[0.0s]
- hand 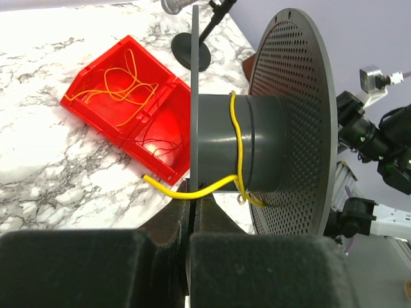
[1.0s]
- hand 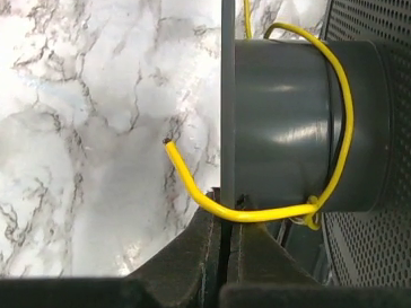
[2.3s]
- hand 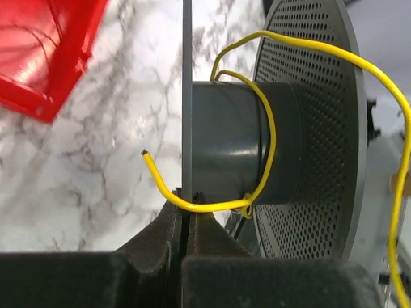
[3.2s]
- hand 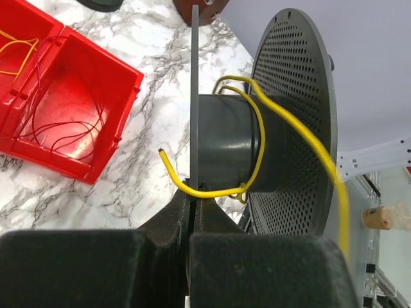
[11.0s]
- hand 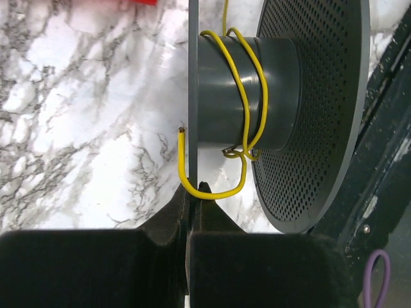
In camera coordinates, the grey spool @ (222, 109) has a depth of 144 mm.
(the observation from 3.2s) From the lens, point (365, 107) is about 727 mm away.
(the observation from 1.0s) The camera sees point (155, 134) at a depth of 393 mm.
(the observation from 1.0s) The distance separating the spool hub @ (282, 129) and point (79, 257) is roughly 261 mm.
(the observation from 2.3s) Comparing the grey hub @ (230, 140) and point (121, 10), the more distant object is point (121, 10).
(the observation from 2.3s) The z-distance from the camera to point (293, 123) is 164 mm.
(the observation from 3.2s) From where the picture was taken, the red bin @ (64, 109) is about 380 mm away.
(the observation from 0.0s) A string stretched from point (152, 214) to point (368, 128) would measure 435 mm.
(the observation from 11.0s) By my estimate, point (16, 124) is 272 mm from the camera.
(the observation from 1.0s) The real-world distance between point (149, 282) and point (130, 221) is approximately 309 mm.
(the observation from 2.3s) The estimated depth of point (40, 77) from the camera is 327 mm.
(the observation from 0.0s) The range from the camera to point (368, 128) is 469 mm.
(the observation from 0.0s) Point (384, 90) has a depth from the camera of 438 mm.
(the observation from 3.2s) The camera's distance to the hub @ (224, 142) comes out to 155 mm.
